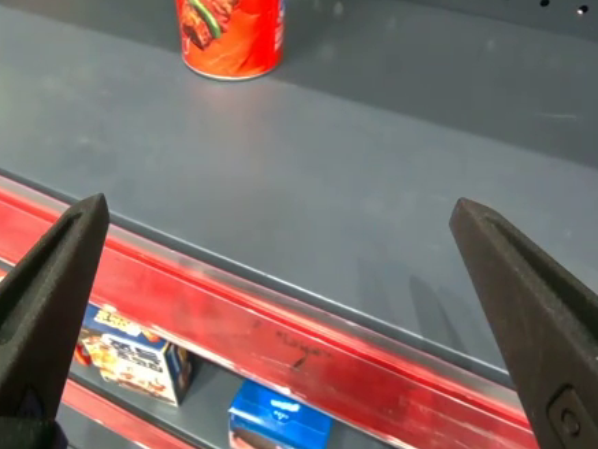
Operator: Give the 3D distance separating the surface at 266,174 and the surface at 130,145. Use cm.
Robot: 6.9
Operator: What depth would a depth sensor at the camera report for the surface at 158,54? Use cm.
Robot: 26.8
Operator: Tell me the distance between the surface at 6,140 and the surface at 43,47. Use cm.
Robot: 8.6
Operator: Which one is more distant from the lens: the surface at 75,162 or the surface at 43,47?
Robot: surface at 43,47
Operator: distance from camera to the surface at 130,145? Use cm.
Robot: 21.2
